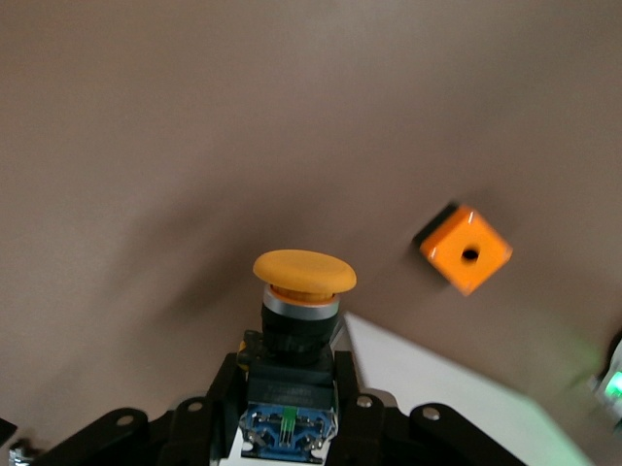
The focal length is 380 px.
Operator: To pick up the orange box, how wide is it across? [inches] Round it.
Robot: Approx. 4 in.
